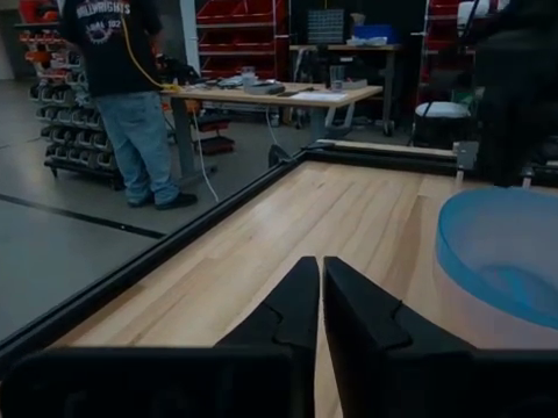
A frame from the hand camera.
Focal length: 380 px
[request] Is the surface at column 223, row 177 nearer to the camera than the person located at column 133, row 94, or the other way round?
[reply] person located at column 133, row 94
